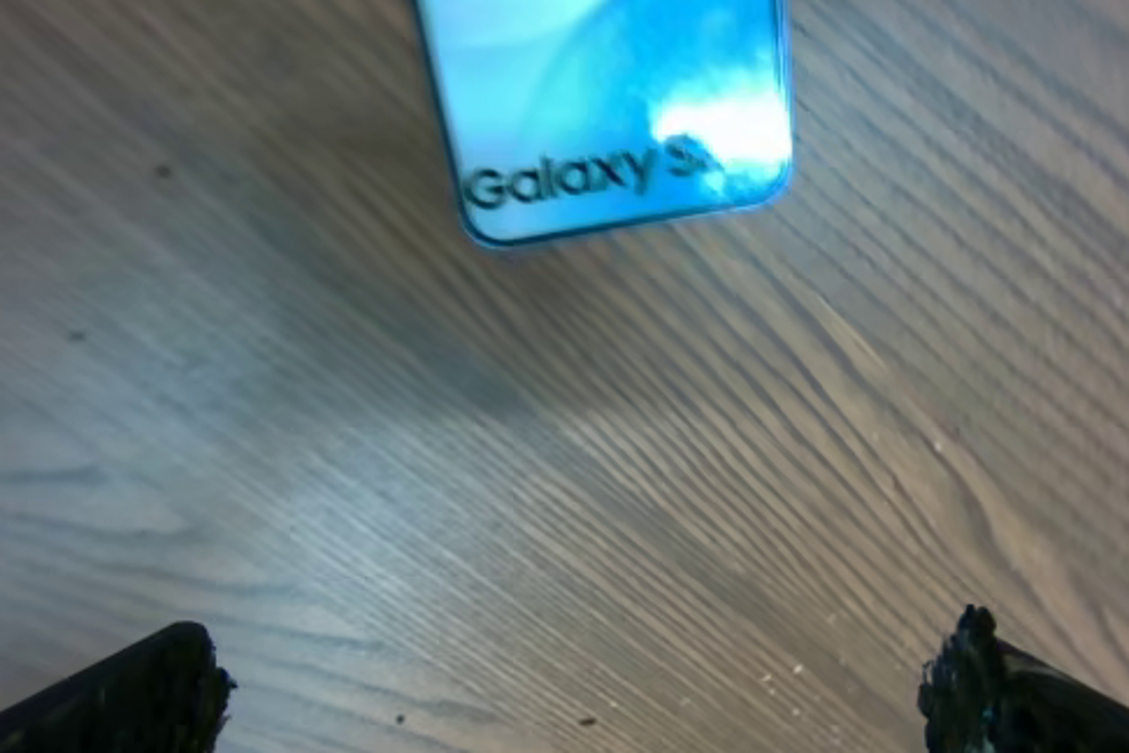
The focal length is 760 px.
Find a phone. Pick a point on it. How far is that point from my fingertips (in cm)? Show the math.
Where the fingertips would meet: at (582, 668), depth ≈ 9.5 cm
Phone: at (612, 82), depth ≈ 16.0 cm
Ahead = object depth − fingertip depth = 16.0 − 9.5 = 6.5 cm
Right of the fingertips ≈ 0.6 cm
Down from the fingertips ≈ -10.1 cm
Total distance = √(ahead² + right² + down²) = √(6.5² + 0.6² + (-10.1)²) = 12.0 cm
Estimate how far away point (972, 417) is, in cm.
21.0
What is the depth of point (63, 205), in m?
0.17
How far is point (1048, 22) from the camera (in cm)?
16.8
